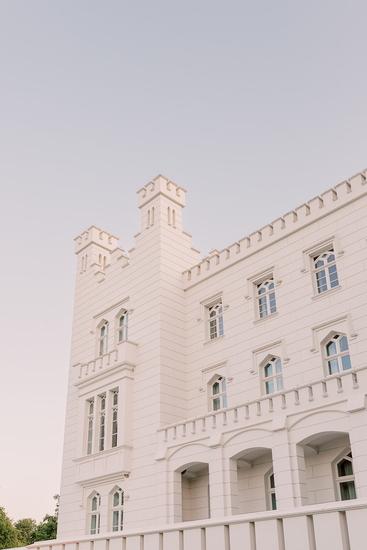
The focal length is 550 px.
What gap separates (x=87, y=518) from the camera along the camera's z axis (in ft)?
66.4

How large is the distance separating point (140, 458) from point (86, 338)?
7195mm

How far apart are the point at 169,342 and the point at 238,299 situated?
3.17m

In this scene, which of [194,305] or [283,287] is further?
[194,305]

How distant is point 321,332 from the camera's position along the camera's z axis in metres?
17.0

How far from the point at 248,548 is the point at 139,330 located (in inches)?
525

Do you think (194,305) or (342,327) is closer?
(342,327)

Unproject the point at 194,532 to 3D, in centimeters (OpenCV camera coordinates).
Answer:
(19, 468, 992)

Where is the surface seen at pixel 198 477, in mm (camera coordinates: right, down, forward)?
(498, 6913, 18641)

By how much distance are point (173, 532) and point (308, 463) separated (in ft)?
21.1

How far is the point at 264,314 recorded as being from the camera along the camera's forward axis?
766 inches

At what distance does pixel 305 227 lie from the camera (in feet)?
61.5

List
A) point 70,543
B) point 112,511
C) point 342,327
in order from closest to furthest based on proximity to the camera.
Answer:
point 70,543 < point 342,327 < point 112,511

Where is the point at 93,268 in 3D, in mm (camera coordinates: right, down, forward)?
(-4249, -327, 25922)

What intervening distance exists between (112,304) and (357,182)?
37.8ft

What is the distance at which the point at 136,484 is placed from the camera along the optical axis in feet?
61.7

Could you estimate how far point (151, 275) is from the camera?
73.2 ft

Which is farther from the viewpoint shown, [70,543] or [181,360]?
[181,360]

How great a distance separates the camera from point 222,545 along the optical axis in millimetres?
9367

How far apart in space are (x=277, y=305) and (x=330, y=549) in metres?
11.2

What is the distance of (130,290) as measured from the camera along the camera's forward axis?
23109 millimetres

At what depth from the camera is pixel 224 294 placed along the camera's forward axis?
68.5ft

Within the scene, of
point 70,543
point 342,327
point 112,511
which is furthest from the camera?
point 112,511
